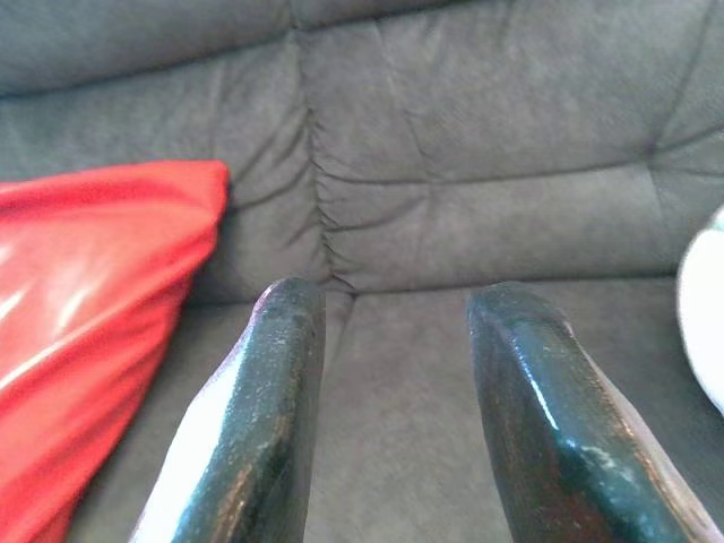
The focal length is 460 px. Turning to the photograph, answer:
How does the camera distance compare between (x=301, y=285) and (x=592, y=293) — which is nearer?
(x=301, y=285)

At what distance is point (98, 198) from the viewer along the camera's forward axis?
0.573 meters

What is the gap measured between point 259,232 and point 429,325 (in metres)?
0.250

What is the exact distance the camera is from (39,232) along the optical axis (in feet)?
1.847

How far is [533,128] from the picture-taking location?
47.2 centimetres

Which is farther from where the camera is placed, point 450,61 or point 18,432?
point 450,61

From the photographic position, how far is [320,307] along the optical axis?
0.086 m

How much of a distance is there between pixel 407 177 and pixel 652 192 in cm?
25.6

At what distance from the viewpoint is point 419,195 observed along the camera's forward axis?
20.96 inches

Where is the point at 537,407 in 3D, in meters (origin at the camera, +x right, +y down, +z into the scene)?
(0.023, 0.019, 0.061)

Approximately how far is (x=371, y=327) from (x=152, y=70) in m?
0.421

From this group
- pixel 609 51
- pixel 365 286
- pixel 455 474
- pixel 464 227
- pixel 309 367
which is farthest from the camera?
pixel 365 286

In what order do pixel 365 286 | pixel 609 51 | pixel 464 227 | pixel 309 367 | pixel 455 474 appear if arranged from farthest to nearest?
pixel 365 286 > pixel 464 227 > pixel 609 51 > pixel 455 474 > pixel 309 367

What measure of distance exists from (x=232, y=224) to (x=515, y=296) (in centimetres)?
55.1

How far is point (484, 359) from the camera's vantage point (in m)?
0.085

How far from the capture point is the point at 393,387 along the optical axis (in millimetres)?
448

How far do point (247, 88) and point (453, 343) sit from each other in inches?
15.08

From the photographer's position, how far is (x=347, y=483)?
1.254ft

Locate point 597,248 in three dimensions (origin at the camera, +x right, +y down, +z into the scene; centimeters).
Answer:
(25.2, -1.9, 49.4)

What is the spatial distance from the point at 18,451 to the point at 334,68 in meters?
0.477

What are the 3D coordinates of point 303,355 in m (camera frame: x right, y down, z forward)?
(-0.009, 0.013, 0.067)

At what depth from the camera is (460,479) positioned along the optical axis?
355mm

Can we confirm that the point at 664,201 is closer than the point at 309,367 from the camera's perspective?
No
